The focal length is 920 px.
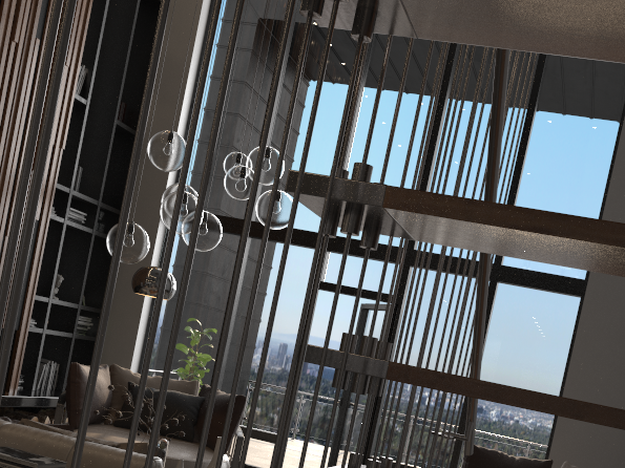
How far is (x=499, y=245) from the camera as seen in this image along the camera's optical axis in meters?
1.32

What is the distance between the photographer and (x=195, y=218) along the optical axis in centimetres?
83

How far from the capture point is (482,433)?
8.55 m

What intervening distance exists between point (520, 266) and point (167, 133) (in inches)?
169

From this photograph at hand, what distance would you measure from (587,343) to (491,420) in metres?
1.17

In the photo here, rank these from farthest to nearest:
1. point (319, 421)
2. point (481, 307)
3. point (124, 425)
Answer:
1. point (319, 421)
2. point (124, 425)
3. point (481, 307)

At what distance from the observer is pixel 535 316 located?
8.62 m

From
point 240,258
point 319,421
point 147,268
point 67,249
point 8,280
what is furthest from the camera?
point 319,421

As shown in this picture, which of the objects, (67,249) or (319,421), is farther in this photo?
(319,421)

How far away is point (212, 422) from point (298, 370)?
6.17m

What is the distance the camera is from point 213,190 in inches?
386

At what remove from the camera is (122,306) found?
957 centimetres

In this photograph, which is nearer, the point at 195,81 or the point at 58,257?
the point at 58,257

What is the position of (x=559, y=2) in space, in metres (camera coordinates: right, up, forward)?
(0.27, 0.25, 1.05)

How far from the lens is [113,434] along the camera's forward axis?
6.92 m

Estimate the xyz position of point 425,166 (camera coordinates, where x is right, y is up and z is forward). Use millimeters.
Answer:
(1095, 634, 9092)

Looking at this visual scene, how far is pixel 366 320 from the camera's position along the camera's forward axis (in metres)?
9.68

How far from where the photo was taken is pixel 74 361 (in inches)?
377

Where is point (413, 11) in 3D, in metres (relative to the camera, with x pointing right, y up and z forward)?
(0.12, 0.26, 1.17)

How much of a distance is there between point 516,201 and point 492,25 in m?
7.91

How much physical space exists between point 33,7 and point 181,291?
747 cm

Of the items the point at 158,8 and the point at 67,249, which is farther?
the point at 158,8

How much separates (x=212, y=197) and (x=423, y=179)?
222 cm
